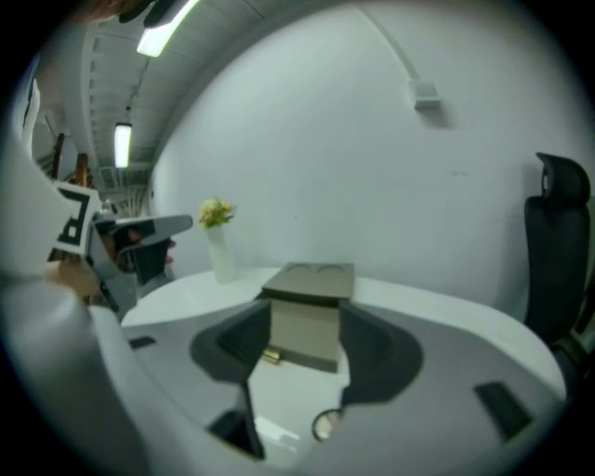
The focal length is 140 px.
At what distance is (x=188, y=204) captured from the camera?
1045 millimetres

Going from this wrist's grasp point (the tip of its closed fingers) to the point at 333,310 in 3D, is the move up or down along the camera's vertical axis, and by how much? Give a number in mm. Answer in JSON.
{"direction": "down", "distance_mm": 128}

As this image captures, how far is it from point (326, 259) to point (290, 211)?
238mm

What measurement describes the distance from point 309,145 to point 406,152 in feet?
1.075

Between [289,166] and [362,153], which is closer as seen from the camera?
[362,153]

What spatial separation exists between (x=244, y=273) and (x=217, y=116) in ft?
3.228

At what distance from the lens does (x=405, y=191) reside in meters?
0.354

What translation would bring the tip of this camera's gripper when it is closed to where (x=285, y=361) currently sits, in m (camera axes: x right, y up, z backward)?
(-0.018, -0.168, -0.085)

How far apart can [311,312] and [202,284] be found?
483 millimetres

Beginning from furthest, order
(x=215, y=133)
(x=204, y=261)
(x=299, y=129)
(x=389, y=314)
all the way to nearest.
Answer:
(x=204, y=261), (x=215, y=133), (x=299, y=129), (x=389, y=314)

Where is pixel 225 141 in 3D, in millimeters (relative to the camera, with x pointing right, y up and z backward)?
(-431, 526, -662)

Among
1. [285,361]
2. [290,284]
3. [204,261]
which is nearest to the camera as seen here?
[285,361]

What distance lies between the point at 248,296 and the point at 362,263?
1.304 ft

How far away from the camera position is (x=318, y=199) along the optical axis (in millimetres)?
492

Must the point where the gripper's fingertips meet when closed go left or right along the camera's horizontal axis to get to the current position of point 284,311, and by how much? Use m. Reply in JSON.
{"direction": "left", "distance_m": 0.034}

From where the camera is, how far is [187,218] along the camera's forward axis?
172 millimetres

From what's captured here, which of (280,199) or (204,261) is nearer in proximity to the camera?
(280,199)

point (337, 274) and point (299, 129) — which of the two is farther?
point (299, 129)

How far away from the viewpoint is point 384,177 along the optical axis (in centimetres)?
37.4

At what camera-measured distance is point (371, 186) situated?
400mm

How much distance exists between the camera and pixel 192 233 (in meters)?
1.129

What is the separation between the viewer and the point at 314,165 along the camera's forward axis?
1.542ft

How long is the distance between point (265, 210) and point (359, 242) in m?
0.416

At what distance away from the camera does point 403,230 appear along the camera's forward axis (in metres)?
0.380

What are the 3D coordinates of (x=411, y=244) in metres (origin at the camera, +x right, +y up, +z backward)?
(0.350, -0.034, -0.374)

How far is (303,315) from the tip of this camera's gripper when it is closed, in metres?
0.239

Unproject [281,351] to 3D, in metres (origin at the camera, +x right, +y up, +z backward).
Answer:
(-0.032, -0.195, -0.189)
